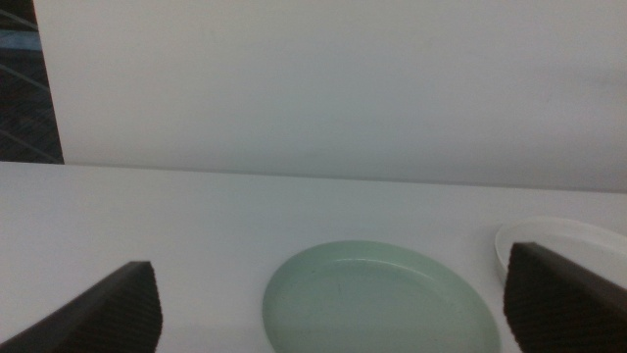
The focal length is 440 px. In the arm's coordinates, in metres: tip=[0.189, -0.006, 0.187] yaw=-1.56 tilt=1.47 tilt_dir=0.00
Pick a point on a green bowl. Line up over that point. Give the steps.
Green bowl: pixel (380, 300)
Where the gripper would land: below the picture
Offset right in the picture ≈ 0.075 m
Offset up in the picture ≈ 0.196 m
Picture right, in the arm's axes = (cos(yaw), sin(yaw)) = (cos(-1.56), sin(-1.56)) = (0.011, -1.000)
Picture up, in the arm's axes = (-sin(yaw), cos(yaw)) = (1.000, 0.011)
Move = offset right * picture right + offset up * picture up = 0.075 * (0.011, -1.000) + 0.196 * (1.000, 0.011) = (0.197, -0.073) m
New position = tip + move = (0.189, -0.006) + (0.197, -0.073) = (0.386, -0.079) m
Distance to move = sqrt(0.197^2 + (-0.073)^2) = 0.210 m
Lined up to begin with (within 0.02 m)? 0.210 >= 0.02, so no
